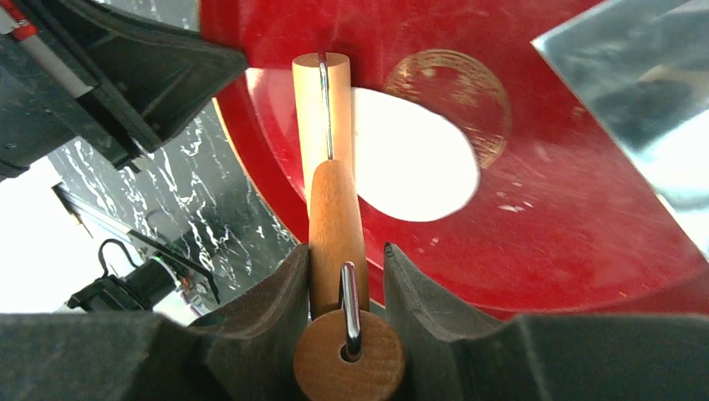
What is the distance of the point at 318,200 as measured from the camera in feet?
0.532

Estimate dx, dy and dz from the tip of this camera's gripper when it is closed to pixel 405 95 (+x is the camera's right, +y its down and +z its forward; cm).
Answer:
(3.5, -7.6, 4.7)

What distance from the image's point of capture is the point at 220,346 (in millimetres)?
46

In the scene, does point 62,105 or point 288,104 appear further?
point 288,104

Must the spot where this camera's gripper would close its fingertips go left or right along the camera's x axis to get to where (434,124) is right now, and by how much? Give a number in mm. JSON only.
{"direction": "right", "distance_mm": 51}

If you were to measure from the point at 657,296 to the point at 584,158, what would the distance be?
0.275 feet

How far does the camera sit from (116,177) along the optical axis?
0.493m

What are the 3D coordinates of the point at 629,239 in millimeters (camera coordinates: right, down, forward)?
(134, 17, 175)

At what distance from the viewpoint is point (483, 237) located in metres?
0.221

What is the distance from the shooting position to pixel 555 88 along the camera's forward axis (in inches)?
6.15

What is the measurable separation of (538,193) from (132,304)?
519mm

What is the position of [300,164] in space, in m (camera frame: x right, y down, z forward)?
(-0.041, -0.030, 0.273)

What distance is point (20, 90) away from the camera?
0.156 m

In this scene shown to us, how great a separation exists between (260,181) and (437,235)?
14.0cm

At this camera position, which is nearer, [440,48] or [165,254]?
[440,48]

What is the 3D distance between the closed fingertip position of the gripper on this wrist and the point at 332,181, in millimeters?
34

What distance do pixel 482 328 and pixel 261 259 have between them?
358 millimetres

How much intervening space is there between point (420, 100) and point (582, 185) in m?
0.089

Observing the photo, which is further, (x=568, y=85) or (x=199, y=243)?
(x=199, y=243)

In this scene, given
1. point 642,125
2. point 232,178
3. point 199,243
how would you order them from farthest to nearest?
1. point 199,243
2. point 232,178
3. point 642,125

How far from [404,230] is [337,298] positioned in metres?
0.138

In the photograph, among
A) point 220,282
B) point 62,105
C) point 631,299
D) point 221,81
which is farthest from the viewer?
point 220,282

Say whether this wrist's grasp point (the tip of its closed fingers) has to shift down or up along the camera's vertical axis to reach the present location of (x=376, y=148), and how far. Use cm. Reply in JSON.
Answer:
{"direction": "up", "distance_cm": 5.2}

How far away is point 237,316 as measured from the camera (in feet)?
0.247

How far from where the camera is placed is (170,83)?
20.6cm

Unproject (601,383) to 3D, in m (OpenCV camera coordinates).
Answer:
(0.021, 0.015, 0.030)

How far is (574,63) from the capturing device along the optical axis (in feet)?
0.478
